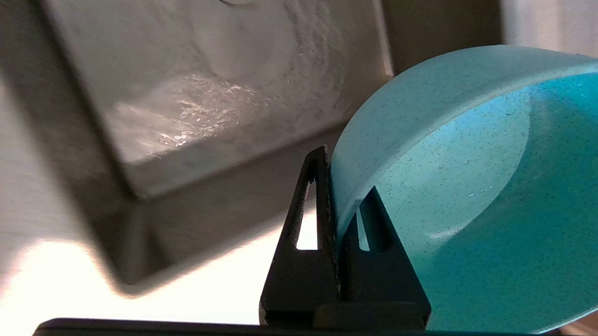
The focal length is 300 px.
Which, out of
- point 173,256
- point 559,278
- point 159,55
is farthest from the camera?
point 159,55

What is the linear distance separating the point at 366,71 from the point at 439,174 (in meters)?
0.401

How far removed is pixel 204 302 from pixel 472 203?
205 millimetres

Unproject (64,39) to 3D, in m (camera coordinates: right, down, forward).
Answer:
(-0.243, -0.138, 0.311)

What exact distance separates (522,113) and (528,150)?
21 mm

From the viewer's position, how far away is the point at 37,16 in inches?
11.60

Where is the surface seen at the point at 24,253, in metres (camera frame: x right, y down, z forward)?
(-0.164, 0.048, 0.180)

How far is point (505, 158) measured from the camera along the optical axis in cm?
13.8

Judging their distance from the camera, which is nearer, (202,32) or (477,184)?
(477,184)

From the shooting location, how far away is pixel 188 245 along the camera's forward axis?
26.3 cm

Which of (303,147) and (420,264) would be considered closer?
(420,264)

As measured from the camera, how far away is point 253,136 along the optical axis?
0.440 m

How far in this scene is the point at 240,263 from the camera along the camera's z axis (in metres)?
0.253

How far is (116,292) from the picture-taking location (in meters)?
0.210

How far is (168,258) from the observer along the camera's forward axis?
0.825 feet

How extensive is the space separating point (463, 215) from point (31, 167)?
0.807 ft

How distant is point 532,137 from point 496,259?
0.191ft

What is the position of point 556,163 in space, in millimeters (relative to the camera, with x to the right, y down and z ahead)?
(110, -4, 129)

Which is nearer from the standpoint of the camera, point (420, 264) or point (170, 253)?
point (420, 264)

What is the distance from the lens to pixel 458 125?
129 mm

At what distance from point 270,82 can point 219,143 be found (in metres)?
0.112

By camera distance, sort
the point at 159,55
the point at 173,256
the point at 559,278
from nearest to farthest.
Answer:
the point at 559,278 < the point at 173,256 < the point at 159,55

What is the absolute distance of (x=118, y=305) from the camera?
210mm
